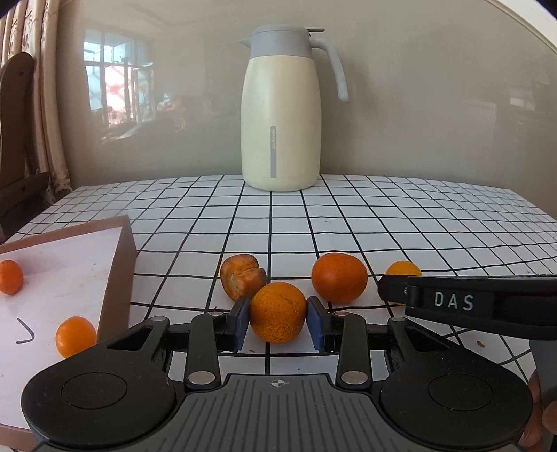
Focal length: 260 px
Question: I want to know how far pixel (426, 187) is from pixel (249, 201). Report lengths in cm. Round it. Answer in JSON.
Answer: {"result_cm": 35}

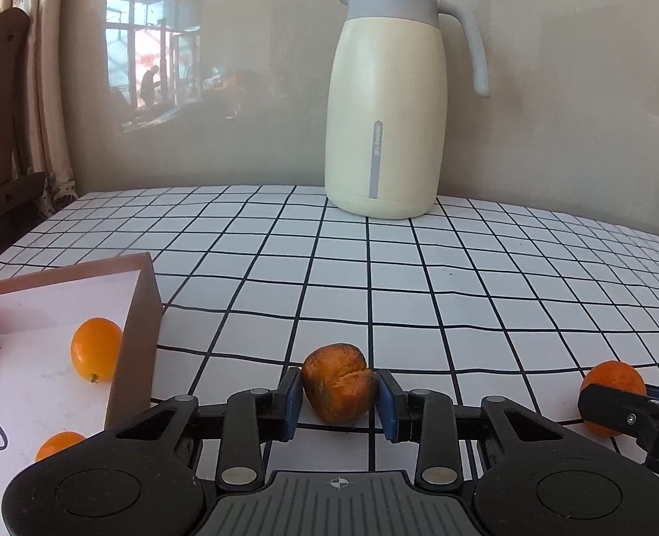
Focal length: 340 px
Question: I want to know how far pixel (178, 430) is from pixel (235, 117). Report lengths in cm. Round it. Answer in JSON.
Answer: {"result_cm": 46}

